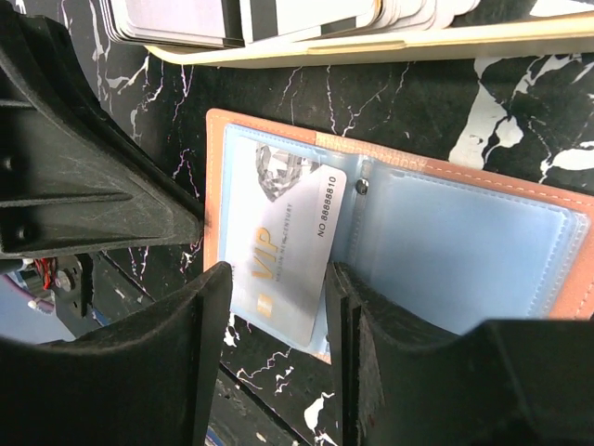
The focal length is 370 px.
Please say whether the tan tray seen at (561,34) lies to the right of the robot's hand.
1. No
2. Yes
2
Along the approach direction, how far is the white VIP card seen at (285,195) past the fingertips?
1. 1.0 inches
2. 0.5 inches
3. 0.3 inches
1
